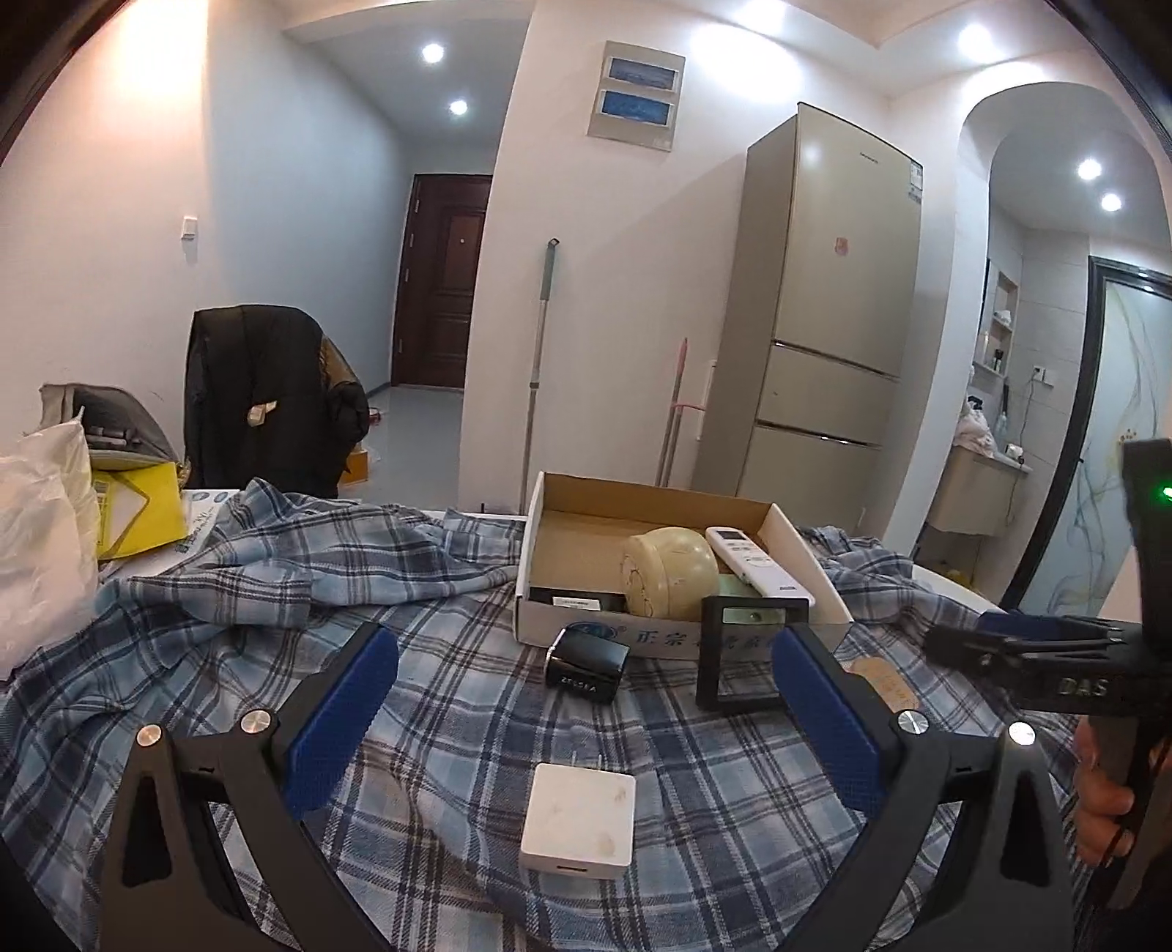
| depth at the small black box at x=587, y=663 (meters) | 0.230 |
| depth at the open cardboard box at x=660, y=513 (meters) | 0.436 |
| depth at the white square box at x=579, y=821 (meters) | 0.149 |
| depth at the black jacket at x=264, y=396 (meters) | 1.079 |
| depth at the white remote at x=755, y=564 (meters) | 0.352 |
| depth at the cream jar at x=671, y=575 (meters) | 0.266 |
